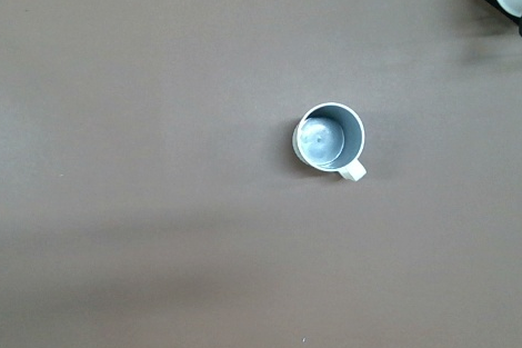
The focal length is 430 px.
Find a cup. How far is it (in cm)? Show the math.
Pixel: (329, 136)
Endpoints: (329, 102), (329, 171)
Apparent size = 171 − 102 = 69 px
Physical size ≈ 9.3 cm
Depth = focal length × physical size ÷ apparent size = 430 × 9.3 ÷ 69 = 58.0 cm
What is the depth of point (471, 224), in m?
0.628
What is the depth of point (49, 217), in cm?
64.5
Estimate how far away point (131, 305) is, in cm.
66.3
